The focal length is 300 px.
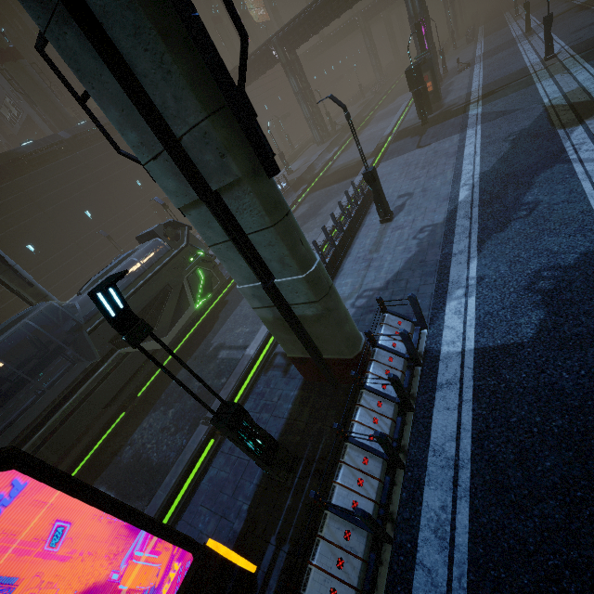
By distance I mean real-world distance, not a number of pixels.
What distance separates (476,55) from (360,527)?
154 feet

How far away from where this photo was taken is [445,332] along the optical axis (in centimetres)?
762

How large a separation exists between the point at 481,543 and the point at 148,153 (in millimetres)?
8173

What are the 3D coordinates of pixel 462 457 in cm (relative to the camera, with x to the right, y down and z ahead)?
(302, 292, 541)

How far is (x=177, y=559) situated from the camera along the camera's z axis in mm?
6527

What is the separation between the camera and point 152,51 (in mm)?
3869

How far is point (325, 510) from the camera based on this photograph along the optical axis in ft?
16.9

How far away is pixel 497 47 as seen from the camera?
31.5m

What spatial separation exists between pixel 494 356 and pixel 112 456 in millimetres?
14211

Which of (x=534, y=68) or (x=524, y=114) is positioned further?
(x=534, y=68)

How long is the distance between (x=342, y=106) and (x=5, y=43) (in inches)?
1463

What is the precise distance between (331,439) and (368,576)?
251cm

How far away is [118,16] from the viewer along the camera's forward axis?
12.3 ft

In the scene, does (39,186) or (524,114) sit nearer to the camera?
(524,114)

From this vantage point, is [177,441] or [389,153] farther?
[389,153]

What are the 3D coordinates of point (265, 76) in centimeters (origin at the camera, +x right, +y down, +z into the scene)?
(-539, -3822, 5150)

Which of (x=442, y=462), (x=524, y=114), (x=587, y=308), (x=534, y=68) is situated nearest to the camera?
(x=442, y=462)

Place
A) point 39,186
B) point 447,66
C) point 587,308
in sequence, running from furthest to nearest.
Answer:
point 447,66 > point 39,186 > point 587,308

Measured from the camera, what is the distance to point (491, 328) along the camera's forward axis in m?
7.09

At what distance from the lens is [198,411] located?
1174cm

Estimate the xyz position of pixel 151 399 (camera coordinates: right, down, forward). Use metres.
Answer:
(-6.88, 4.86, 14.06)

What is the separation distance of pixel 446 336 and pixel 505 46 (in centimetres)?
3844

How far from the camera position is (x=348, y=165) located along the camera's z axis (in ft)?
94.4
